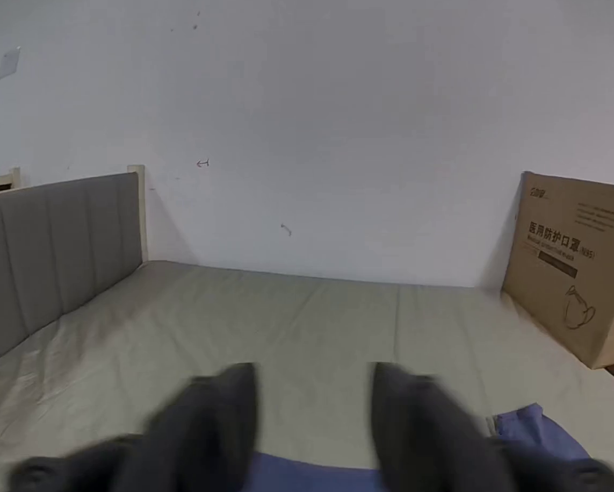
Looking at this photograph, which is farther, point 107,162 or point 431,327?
point 107,162

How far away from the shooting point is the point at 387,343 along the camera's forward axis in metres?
0.723

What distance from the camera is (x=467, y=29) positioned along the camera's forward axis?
85.7 centimetres

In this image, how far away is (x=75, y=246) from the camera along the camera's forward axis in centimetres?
72.0

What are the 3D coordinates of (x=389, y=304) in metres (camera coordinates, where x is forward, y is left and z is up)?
(0.939, -0.263, -0.188)

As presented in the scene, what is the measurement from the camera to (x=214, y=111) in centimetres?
100.9

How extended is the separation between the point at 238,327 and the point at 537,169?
1252 millimetres

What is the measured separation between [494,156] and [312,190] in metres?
0.717

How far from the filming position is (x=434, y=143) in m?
0.996

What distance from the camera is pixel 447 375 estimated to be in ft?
1.957

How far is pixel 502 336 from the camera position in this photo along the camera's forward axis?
74.2cm

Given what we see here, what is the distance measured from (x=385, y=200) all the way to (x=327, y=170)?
23.4cm

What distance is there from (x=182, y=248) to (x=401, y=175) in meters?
0.884

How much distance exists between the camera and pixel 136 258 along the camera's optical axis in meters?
1.069

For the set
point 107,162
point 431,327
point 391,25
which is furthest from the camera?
point 107,162

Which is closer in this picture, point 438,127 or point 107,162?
point 438,127

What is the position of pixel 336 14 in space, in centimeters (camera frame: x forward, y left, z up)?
(88.5, -10.0, 82.9)

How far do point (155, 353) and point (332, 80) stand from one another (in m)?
0.987

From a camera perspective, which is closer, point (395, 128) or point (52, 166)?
point (395, 128)

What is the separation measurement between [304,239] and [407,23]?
2.967 feet

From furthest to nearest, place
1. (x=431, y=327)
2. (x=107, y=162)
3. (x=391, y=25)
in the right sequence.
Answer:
(x=107, y=162)
(x=391, y=25)
(x=431, y=327)

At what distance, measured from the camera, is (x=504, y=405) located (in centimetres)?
48.4

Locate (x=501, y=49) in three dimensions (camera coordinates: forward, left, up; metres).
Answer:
(0.863, -0.759, 0.763)
